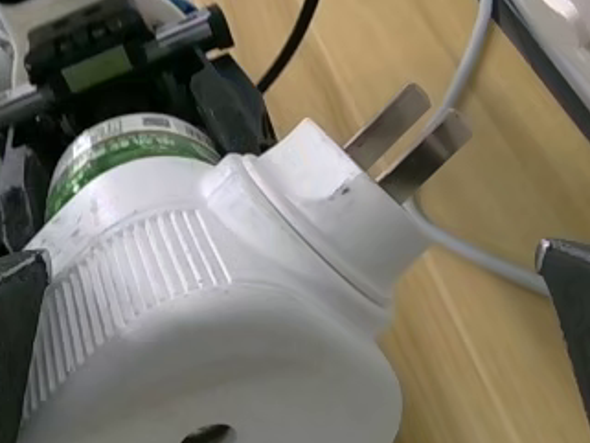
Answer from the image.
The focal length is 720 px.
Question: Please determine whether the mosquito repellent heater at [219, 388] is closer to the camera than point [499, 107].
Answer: Yes

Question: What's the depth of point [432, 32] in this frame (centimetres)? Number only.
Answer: 46.3

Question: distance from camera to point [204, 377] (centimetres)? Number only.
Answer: 9.9

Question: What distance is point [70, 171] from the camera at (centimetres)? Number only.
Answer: 14.8

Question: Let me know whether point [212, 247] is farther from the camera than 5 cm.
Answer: Yes

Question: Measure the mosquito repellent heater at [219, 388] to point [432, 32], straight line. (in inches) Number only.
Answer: 15.8

